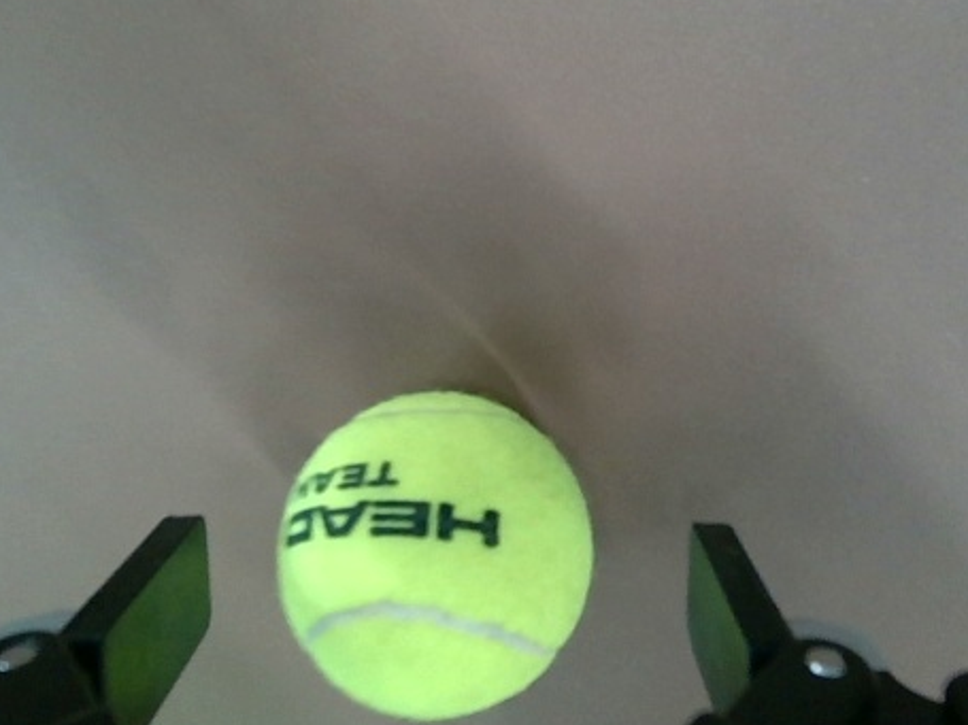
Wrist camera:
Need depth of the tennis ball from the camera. 14.5cm
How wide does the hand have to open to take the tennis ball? 6.1cm
